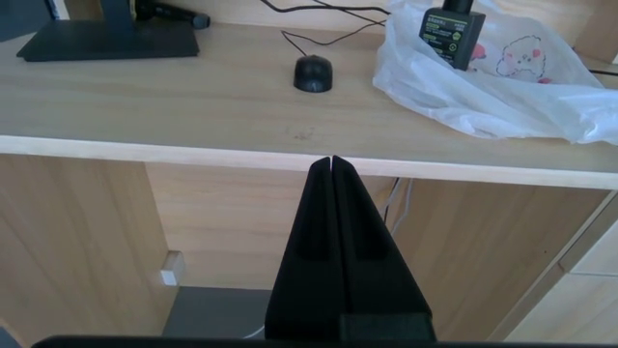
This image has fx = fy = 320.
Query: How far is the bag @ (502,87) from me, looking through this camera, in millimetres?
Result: 299 millimetres.
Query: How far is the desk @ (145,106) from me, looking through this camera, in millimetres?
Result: 353 millimetres.
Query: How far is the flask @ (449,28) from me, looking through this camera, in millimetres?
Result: 370 millimetres.
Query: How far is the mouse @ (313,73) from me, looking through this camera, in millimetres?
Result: 405 millimetres.
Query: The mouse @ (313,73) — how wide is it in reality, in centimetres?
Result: 4.9 centimetres.
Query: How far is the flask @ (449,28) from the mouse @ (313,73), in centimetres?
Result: 17.1 centimetres.
